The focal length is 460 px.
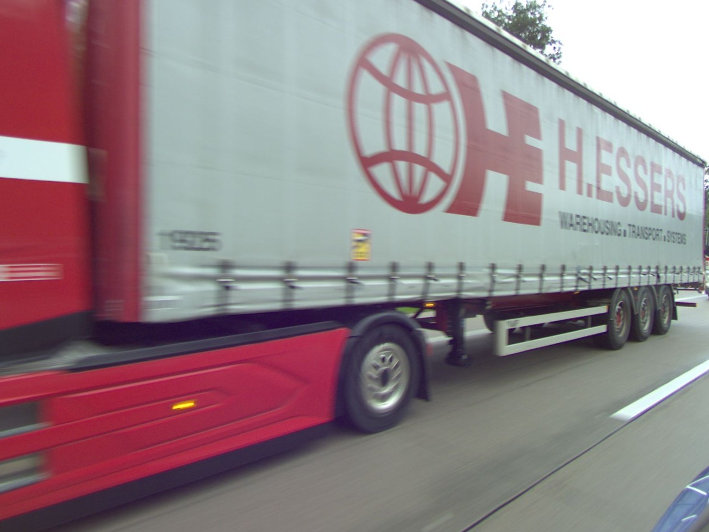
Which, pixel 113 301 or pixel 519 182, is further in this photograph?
pixel 519 182

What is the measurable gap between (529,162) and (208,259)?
4280mm

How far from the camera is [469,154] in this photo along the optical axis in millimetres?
4815

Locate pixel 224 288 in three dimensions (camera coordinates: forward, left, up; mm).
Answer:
(2958, 847, -141)

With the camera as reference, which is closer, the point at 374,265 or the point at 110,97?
the point at 110,97

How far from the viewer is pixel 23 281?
2217 millimetres

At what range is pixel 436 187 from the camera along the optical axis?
14.4ft

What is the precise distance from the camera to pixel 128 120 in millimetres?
2524

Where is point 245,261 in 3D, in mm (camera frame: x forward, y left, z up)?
(3060, 730, 26)

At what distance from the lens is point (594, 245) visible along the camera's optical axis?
6.96 metres

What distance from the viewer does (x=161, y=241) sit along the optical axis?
8.77 feet

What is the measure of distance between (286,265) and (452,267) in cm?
199

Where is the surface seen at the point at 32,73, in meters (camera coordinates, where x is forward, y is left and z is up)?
(2.21, 1.61, 0.92)

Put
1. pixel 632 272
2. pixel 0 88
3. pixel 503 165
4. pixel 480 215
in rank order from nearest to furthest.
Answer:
pixel 0 88 < pixel 480 215 < pixel 503 165 < pixel 632 272

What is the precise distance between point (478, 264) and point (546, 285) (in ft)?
5.51

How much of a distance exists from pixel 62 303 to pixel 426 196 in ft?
9.98

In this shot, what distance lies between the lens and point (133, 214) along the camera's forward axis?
2557 mm

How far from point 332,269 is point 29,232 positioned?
196 centimetres

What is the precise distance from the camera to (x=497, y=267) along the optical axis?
16.8 feet

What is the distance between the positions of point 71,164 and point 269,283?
1.38 m

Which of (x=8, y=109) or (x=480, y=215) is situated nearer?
(x=8, y=109)

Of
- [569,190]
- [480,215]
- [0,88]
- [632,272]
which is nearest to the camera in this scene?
[0,88]

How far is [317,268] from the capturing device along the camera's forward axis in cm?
346
